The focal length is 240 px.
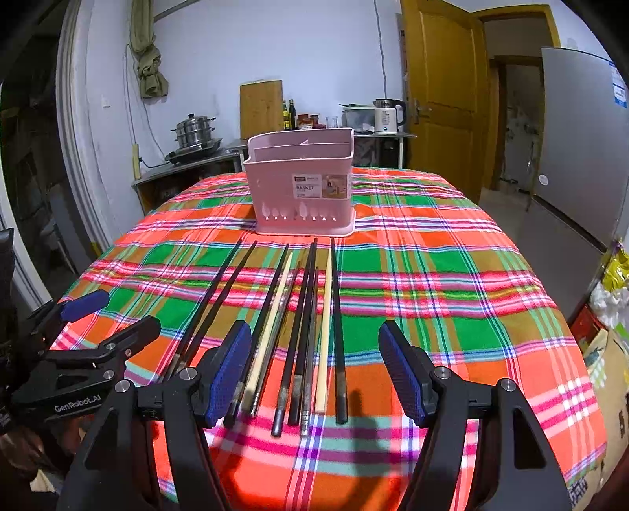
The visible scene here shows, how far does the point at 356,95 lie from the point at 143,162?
163.3 centimetres

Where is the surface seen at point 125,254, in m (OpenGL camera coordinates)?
(-0.336, 0.017, -0.341)

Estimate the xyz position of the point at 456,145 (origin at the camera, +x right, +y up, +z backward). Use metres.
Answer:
(1.119, 0.921, -1.470)

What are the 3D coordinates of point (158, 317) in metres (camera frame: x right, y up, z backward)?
(-0.171, -0.059, -0.225)

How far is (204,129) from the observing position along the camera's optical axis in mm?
1270

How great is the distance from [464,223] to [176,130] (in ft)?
5.404

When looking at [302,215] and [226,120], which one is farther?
[226,120]

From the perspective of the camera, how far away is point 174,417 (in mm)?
52

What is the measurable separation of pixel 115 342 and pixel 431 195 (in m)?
0.509

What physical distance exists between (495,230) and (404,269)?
203 millimetres

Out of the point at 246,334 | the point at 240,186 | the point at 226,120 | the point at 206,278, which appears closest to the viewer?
the point at 246,334

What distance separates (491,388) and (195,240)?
0.390 meters

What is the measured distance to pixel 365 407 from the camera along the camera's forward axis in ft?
0.466

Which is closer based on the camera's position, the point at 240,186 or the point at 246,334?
the point at 246,334

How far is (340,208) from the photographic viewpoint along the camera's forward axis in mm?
314

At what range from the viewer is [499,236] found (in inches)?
11.34

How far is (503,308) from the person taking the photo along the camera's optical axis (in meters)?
0.192

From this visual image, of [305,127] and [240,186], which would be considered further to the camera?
[305,127]

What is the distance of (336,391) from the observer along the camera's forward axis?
0.506 ft

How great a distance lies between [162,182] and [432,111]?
1.950 metres

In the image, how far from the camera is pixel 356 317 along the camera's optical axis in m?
0.213

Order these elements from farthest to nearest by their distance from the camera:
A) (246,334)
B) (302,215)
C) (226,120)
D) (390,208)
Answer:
(226,120)
(390,208)
(302,215)
(246,334)

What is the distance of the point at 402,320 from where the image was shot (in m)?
0.205
